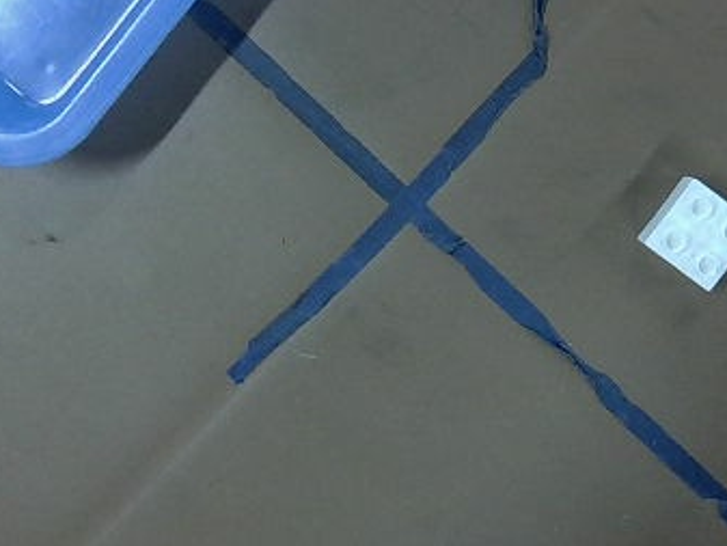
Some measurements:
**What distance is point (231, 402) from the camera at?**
Somewhere near 41.8 centimeters.

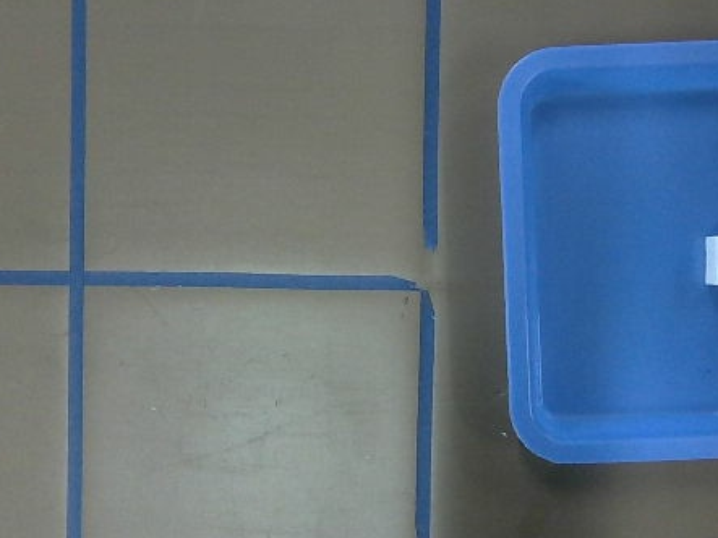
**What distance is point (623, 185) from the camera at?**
Somewhere near 49.2 centimeters.

